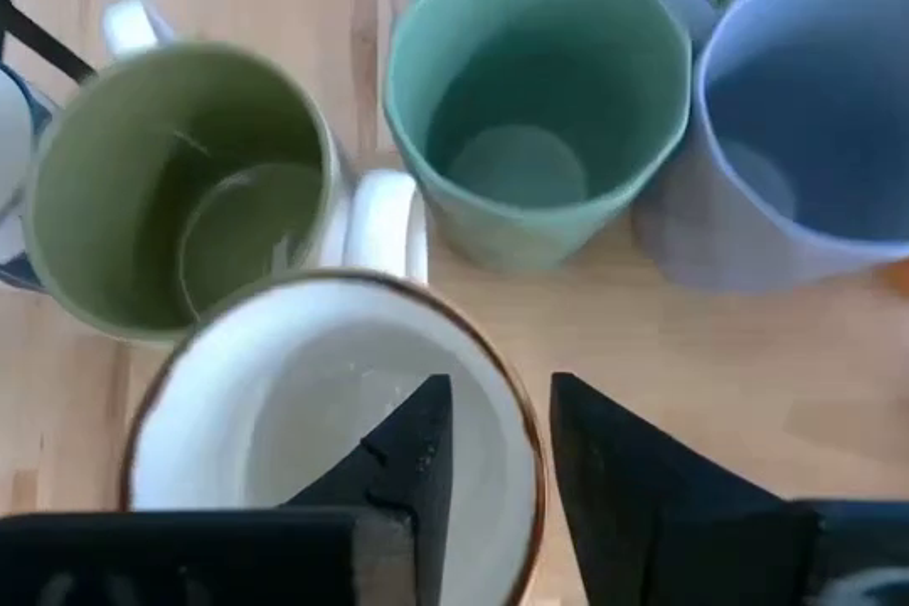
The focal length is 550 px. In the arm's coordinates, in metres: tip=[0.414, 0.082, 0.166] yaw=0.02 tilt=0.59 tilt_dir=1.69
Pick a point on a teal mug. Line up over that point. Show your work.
Teal mug: at (536, 125)
Spot straight below the gripper: (504, 402)
Gap right in the image ≈ 0.020 m
Gap up in the image ≈ 0.127 m
Image right, in the arm's axes = (cos(yaw), sin(yaw)) = (cos(0.02), sin(0.02)) = (1.000, 0.020)
Image up, in the arm's axes = (-sin(yaw), cos(yaw)) = (-0.020, 1.000)
Move = gap right * image right + gap up * image up = 0.020 * (1.000, 0.020) + 0.127 * (-0.020, 1.000) = (0.017, 0.127) m
Goal = tip + move = (0.414, 0.082) + (0.017, 0.127) = (0.431, 0.209) m
Length of the move = sqrt(0.017^2 + 0.127^2) = 0.128 m
Lined up already (within 0.02 m)? 0.128 >= 0.02, so no
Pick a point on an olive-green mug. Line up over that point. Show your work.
Olive-green mug: at (180, 186)
Spot straight below the gripper: (504, 402)
Gap right in the image ≈ -0.126 m
Gap up in the image ≈ 0.090 m
Image right, in the arm's axes = (cos(yaw), sin(yaw)) = (cos(0.02), sin(0.02)) = (1.000, 0.020)
Image up, in the arm's axes = (-sin(yaw), cos(yaw)) = (-0.020, 1.000)
Move = gap right * image right + gap up * image up = -0.126 * (1.000, 0.020) + 0.090 * (-0.020, 1.000) = (-0.128, 0.087) m
Goal = tip + move = (0.414, 0.082) + (-0.128, 0.087) = (0.286, 0.169) m
Length of the move = sqrt((-0.128)^2 + 0.087^2) = 0.155 m
Lined up already (within 0.02 m)? 0.155 >= 0.02, so no
